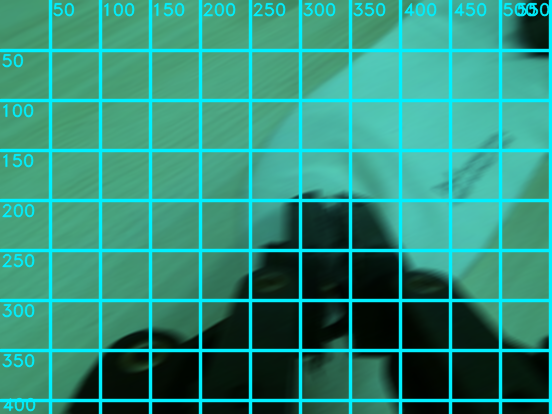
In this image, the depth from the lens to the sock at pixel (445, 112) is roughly 0.145 m.
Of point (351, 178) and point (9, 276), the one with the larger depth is point (351, 178).
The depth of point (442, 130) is 0.141 m.
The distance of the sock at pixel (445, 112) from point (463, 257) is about 0.059 m.
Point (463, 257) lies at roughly 0.121 m from the camera.
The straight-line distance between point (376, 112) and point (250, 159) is 0.051 m.
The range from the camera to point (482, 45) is 0.163 m.
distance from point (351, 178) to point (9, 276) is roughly 0.103 m
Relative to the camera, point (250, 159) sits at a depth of 0.127 m.
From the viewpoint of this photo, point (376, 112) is 0.138 m away.
